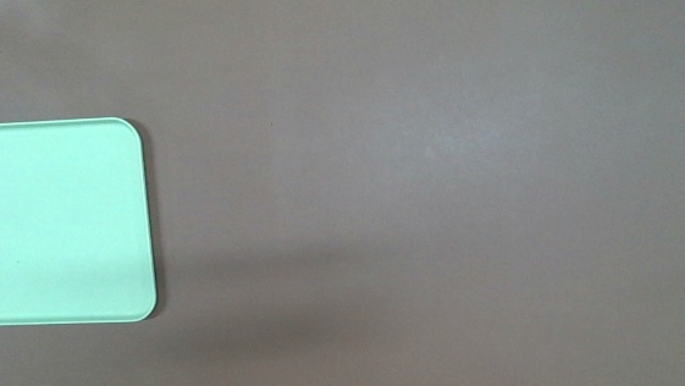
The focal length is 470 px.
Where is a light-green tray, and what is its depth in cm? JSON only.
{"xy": [53, 242], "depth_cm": 62.6}
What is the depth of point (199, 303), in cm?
63.1
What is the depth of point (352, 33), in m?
0.570
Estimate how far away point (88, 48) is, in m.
0.589
